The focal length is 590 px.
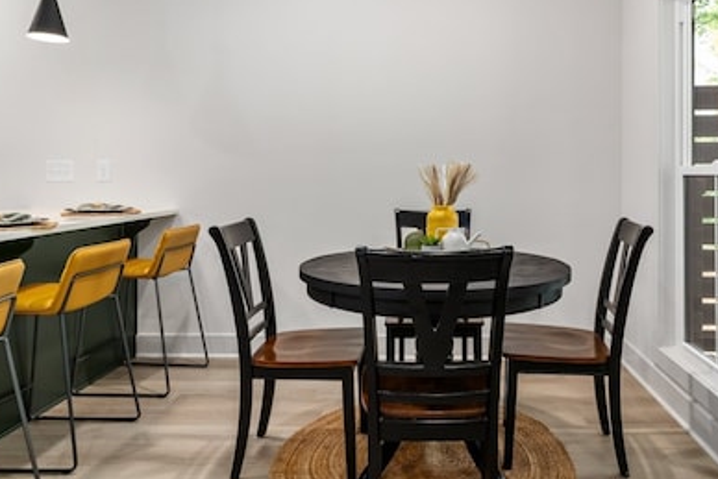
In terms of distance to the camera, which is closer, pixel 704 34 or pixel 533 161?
pixel 704 34

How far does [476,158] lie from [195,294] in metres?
1.88

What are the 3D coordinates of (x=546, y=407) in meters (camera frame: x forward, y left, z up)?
(2.85, -0.91, -0.80)

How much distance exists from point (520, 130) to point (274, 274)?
1726 mm

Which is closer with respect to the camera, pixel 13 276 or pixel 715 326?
pixel 13 276

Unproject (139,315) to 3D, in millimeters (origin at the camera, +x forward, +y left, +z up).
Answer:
(3873, 1338, -454)

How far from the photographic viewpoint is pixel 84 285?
2432 mm

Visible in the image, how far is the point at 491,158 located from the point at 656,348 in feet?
4.54

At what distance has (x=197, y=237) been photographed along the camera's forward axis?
3386 millimetres

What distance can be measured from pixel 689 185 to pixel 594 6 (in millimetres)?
1299

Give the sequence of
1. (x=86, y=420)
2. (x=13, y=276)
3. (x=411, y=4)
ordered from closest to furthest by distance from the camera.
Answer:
(x=13, y=276)
(x=86, y=420)
(x=411, y=4)

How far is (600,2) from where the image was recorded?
332cm

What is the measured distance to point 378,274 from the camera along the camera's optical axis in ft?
5.18

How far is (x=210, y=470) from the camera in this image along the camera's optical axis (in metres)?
2.37

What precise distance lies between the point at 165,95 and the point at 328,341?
2.12 m

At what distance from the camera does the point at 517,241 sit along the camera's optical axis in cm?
353

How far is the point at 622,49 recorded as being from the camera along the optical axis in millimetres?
3306

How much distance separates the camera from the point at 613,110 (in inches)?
133

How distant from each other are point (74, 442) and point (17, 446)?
0.36 meters

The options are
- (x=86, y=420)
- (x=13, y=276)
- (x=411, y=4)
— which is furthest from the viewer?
(x=411, y=4)

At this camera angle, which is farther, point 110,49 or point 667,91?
point 110,49

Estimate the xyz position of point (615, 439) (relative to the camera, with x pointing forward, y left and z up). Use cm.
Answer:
(217, -95, -73)

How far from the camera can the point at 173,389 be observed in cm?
329
